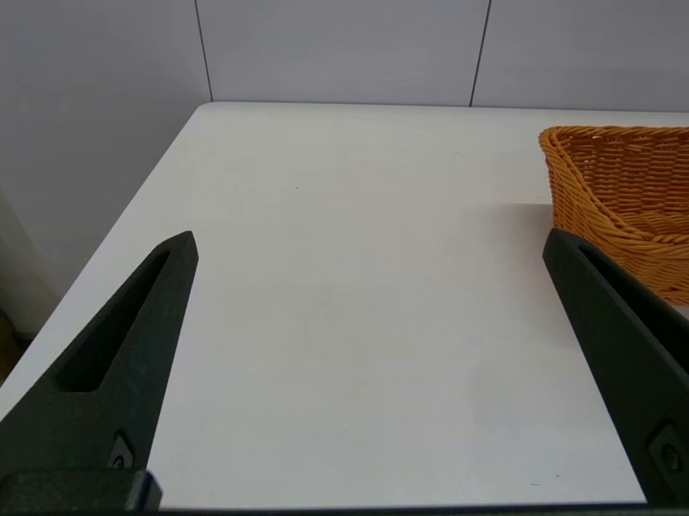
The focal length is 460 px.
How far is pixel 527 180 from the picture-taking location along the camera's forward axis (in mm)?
550

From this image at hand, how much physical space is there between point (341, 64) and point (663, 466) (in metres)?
0.662

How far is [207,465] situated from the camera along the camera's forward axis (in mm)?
281

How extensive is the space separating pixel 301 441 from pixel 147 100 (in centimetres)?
58.7

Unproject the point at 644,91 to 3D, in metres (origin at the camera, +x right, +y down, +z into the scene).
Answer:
(0.443, -0.246, 0.682)

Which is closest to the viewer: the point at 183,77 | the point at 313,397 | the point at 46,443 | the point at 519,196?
the point at 46,443

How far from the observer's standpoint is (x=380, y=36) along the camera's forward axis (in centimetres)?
63.5

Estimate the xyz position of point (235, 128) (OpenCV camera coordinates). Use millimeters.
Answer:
(-148, -175, 628)

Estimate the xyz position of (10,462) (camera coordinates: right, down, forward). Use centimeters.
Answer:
(-4.5, 2.8, 6.2)

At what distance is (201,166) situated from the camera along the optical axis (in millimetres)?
549

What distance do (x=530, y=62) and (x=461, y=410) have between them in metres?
0.545

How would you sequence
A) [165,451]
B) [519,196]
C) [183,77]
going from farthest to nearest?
1. [183,77]
2. [519,196]
3. [165,451]

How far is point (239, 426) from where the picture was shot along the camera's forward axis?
30.1 centimetres

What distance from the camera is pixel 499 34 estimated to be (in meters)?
0.632

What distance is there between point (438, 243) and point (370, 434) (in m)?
0.215

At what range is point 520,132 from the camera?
0.648 m

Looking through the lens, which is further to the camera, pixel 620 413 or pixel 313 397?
pixel 313 397

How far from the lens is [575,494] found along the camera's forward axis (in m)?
0.272

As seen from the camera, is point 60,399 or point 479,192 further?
point 479,192

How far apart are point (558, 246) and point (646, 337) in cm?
3.7

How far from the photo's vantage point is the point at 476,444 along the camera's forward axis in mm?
296

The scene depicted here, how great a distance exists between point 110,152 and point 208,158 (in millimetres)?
275

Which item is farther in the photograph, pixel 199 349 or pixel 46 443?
pixel 199 349
